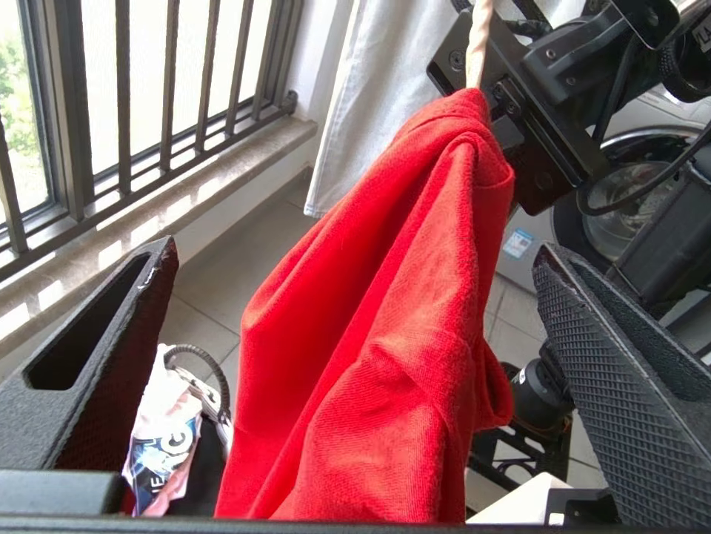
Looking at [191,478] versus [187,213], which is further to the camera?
[187,213]

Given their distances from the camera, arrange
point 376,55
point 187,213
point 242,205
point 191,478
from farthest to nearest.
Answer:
point 242,205 → point 187,213 → point 376,55 → point 191,478

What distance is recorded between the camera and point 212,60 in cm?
108.8

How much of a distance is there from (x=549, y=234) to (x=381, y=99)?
0.906 m

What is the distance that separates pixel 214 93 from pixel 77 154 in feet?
1.565

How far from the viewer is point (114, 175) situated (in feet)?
3.386

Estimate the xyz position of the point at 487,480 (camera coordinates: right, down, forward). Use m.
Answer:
(0.179, 0.291, 0.670)

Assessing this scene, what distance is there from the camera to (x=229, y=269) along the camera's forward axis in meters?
1.409

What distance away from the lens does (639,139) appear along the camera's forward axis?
4.223 feet

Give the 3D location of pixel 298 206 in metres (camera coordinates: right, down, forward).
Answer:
(-0.205, -0.213, 1.699)

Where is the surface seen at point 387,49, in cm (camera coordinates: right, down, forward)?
(5.6, -39.3, 88.4)

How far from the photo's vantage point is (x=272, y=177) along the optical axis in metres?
1.518

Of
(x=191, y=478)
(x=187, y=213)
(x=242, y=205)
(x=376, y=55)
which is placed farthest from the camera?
(x=242, y=205)

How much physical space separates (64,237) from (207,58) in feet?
1.667

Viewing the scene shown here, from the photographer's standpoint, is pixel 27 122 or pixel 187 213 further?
pixel 187 213

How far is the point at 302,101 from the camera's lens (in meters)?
1.490

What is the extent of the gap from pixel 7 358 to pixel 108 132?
1.586 feet

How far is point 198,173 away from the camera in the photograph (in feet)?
4.083

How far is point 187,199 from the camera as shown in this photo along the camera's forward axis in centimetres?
116.7

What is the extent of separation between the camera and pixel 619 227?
152.6 cm

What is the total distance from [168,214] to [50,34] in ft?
1.536

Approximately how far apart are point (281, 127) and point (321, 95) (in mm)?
156

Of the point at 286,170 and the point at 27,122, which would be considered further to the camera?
the point at 286,170
